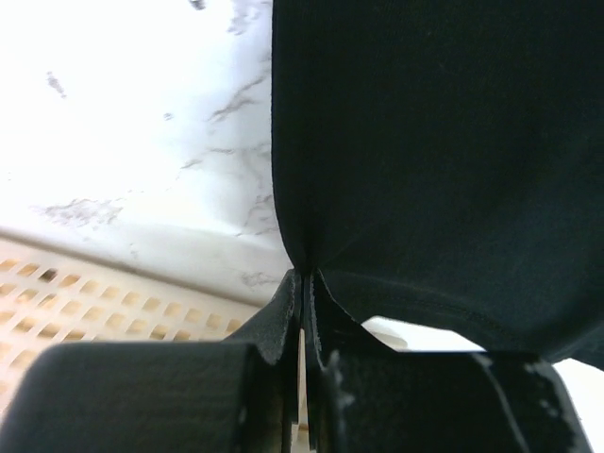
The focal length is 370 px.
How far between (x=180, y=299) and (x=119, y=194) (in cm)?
6.1

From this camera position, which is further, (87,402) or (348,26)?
(348,26)

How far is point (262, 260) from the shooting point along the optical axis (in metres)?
0.17

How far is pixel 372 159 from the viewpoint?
115 mm

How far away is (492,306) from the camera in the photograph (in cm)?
16.0

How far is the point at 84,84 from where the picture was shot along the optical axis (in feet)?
0.38

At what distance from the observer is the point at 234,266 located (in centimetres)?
18.0

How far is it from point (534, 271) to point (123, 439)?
0.15 metres

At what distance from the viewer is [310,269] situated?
0.453ft

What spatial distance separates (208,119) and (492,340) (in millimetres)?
161

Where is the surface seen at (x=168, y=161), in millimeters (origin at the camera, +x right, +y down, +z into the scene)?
(-51, -24, 135)

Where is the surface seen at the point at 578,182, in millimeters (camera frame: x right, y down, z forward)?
(81, -14, 109)

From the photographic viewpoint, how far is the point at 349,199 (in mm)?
126

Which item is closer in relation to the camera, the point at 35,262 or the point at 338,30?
the point at 338,30

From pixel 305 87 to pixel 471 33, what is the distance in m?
0.04

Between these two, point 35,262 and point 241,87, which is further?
point 35,262

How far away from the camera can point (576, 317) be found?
0.504ft
